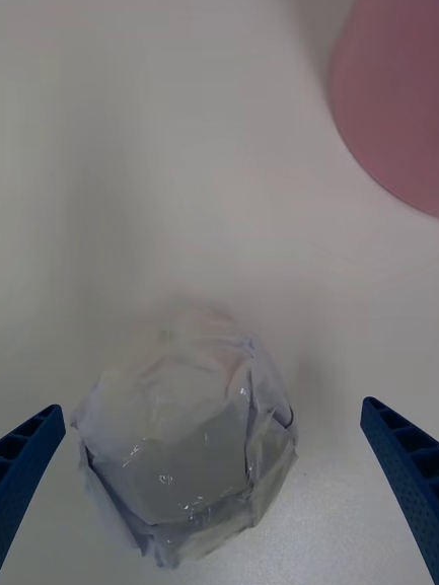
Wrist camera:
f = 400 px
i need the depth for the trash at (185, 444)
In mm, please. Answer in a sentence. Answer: Measured from the camera, the trash at (185, 444) is 108 mm away.
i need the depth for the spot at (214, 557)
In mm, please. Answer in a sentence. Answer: Measured from the camera, the spot at (214, 557) is 161 mm away.
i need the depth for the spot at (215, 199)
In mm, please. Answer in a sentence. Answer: Measured from the camera, the spot at (215, 199) is 200 mm away.
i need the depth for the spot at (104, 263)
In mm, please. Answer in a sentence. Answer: Measured from the camera, the spot at (104, 263) is 189 mm away.
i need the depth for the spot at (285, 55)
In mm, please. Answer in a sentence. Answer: Measured from the camera, the spot at (285, 55) is 220 mm away.
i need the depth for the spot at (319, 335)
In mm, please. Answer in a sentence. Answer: Measured from the camera, the spot at (319, 335) is 186 mm away.
